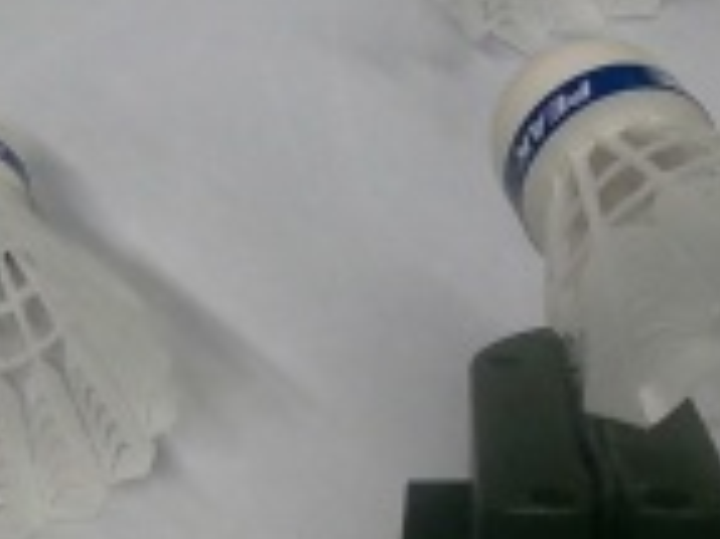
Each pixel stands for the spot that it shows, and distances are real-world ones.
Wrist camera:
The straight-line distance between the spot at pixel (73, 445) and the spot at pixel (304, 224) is 5.7cm.
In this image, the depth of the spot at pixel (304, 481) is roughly 18.0cm.
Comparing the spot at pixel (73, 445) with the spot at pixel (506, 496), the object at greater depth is the spot at pixel (73, 445).
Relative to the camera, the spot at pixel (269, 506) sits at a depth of 17.8cm.
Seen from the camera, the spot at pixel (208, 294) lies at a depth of 20.4cm.
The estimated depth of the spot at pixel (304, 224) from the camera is 20.8cm.
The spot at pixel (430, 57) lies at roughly 22.4cm from the camera.
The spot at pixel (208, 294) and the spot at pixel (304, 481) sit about 4.2cm from each other.
